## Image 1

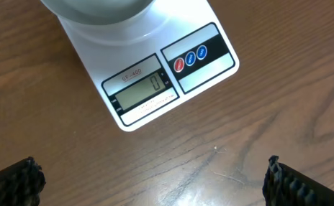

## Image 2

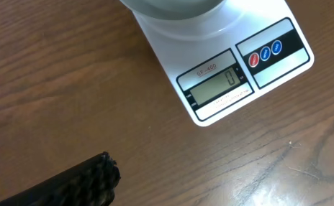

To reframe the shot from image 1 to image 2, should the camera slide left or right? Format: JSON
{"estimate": "left"}
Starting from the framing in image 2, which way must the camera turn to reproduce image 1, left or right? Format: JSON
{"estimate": "right"}
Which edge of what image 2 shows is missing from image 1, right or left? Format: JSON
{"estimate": "left"}
